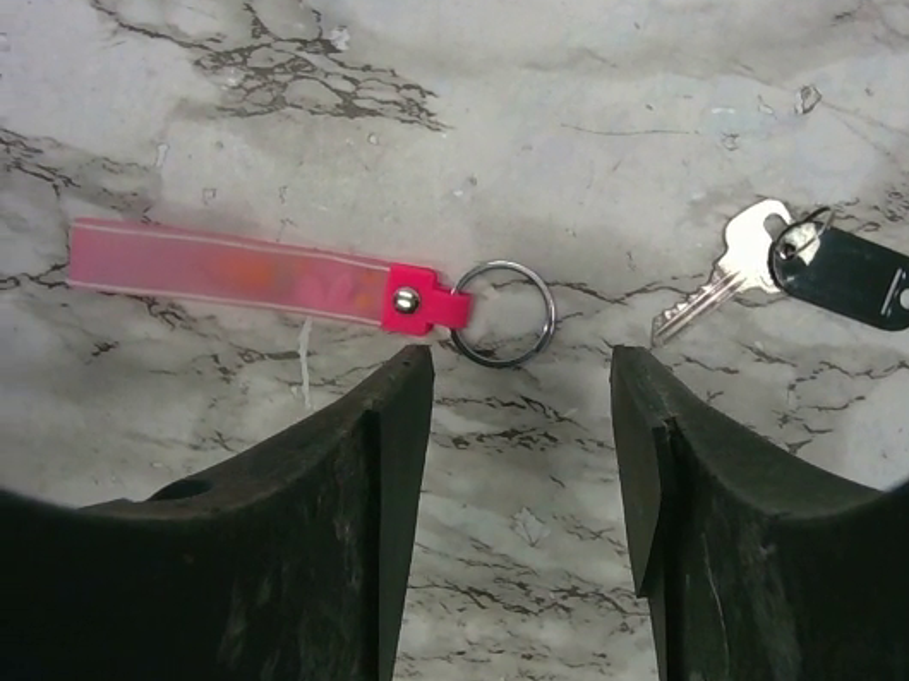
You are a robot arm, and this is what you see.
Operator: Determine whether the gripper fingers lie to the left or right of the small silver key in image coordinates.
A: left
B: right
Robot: A: left
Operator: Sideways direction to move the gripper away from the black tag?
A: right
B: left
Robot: B: left
